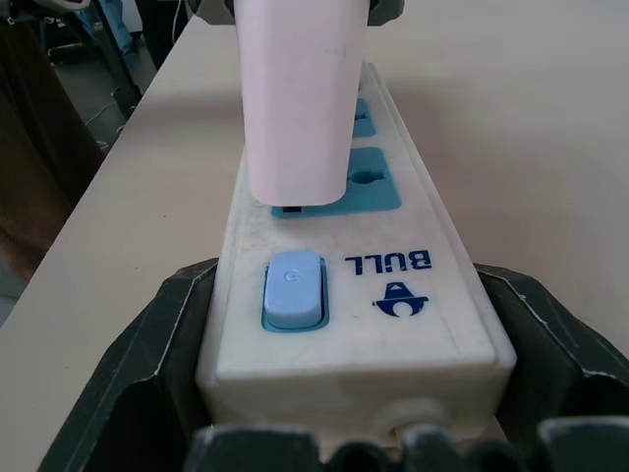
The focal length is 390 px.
Operator: How much distance separates the camera from the pale blue switch? [cm]
Robot: 7.1 cm
Operator: To pick up the pale blue switch, how wide is it across? [cm]
Robot: 1.1 cm
